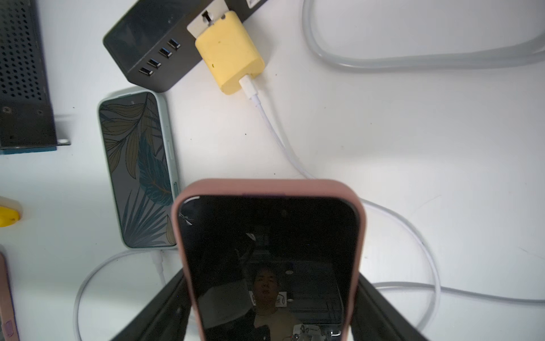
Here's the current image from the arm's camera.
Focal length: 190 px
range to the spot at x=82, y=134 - 21.1 cm
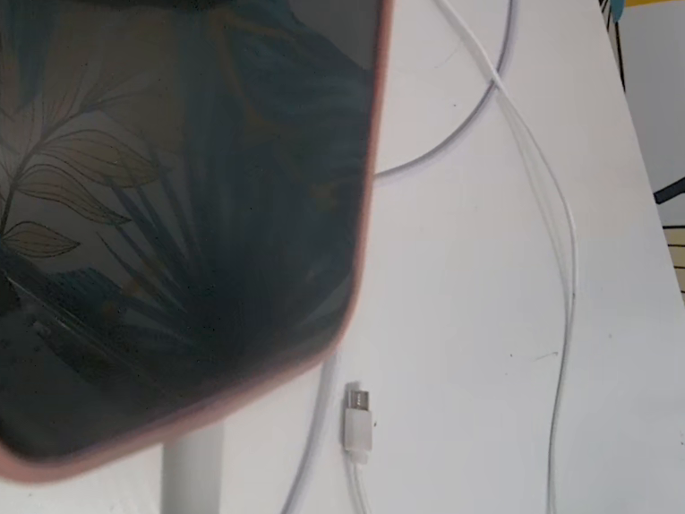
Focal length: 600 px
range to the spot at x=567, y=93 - 40.1 cm
